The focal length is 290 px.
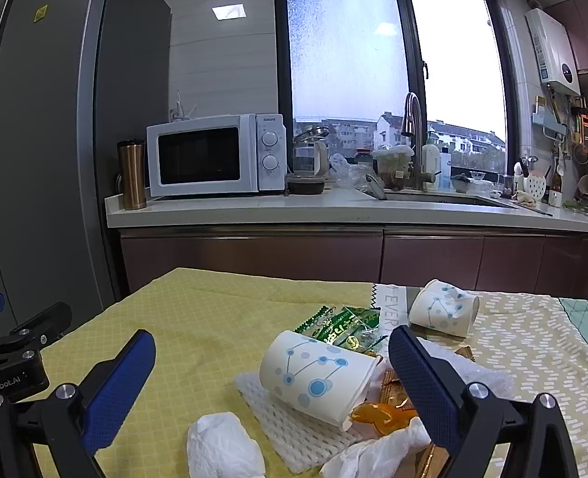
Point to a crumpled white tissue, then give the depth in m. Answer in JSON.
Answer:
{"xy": [229, 471], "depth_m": 0.127}

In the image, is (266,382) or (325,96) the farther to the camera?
(325,96)

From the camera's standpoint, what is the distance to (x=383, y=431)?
0.17m

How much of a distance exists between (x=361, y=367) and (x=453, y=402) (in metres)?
0.12

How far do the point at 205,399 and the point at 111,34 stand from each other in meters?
0.98

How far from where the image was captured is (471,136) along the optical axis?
133.9 centimetres

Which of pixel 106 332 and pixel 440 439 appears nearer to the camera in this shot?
pixel 440 439

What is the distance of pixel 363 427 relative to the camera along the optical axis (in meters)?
0.18

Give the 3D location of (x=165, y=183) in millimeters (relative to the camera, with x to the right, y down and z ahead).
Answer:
(-418, -187, 866)

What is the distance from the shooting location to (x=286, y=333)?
216 mm

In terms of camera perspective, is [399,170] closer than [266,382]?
No

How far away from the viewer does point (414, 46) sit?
3.858 ft

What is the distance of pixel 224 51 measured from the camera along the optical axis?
106.2 centimetres

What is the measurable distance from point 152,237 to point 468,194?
130.4 centimetres

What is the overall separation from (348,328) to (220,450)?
6.35 inches

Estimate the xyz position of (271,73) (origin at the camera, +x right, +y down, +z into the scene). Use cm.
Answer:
(-8.5, -72.3, 110.7)

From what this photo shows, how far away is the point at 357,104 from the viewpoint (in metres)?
1.27

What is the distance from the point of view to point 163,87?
3.383 feet
